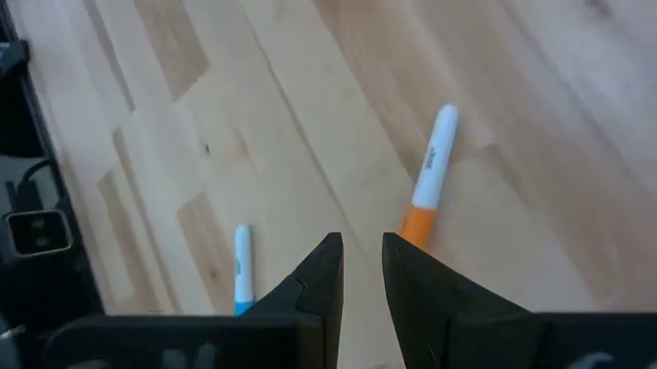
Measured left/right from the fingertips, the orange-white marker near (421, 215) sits 3.5 centimetres to the right.
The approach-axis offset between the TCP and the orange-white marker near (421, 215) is 5.5 centimetres.
